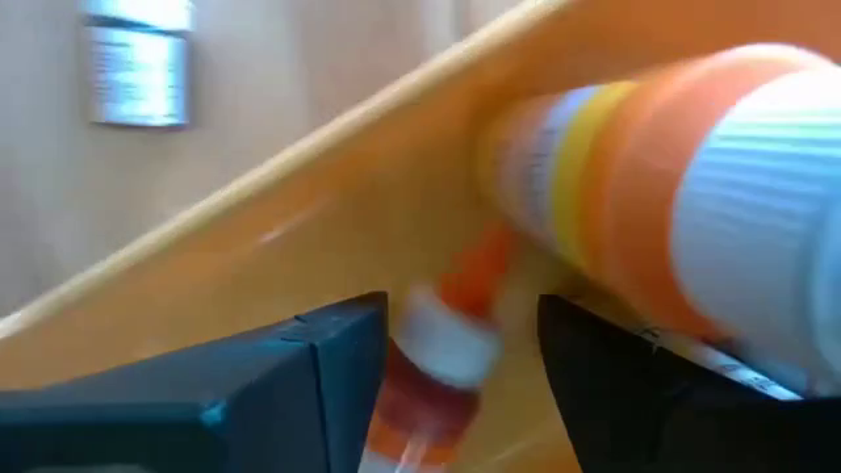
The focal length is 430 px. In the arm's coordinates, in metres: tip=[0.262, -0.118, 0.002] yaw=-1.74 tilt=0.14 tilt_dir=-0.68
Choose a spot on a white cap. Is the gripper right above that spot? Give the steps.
White cap: pixel (440, 344)
Going straight down, the gripper lands at: (470, 308)
Error right in the picture ≈ -0.008 m
Error up in the picture ≈ -0.006 m
Picture right, in the arm's axes = (cos(yaw), sin(yaw)) = (cos(-1.74), sin(-1.74)) = (-0.168, -0.986)
Picture up, in the arm's axes = (-sin(yaw), cos(yaw)) = (0.986, -0.168)
Move = error right * picture right + error up * picture up = -0.008 * (-0.168, -0.986) + (-0.006) * (0.986, -0.168) = (-0.005, 0.009) m
Target = tip + move = (0.262, -0.118) + (-0.005, 0.009) = (0.257, -0.109) m
Length of the move = sqrt((-0.005)^2 + 0.009^2) = 0.010 m
Lined up (within 0.02 m)? 0.010 < 0.02, so yes
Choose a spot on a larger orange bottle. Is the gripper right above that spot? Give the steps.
Larger orange bottle: pixel (657, 184)
Going straight down, the gripper lands at: (470, 308)
Error right in the picture ≈ 0.015 m
Error up in the picture ≈ 0.037 m
Picture right, in the arm's axes = (cos(yaw), sin(yaw)) = (cos(-1.74), sin(-1.74)) = (-0.168, -0.986)
Picture up, in the arm's axes = (-sin(yaw), cos(yaw)) = (0.986, -0.168)
Move = error right * picture right + error up * picture up = 0.015 * (-0.168, -0.986) + 0.037 * (0.986, -0.168) = (0.034, -0.021) m
Target = tip + move = (0.262, -0.118) + (0.034, -0.021) = (0.296, -0.139) m
Length of the move = sqrt(0.034^2 + (-0.021)^2) = 0.040 m
Lined up (within 0.02 m)? 0.040 >= 0.02, so no
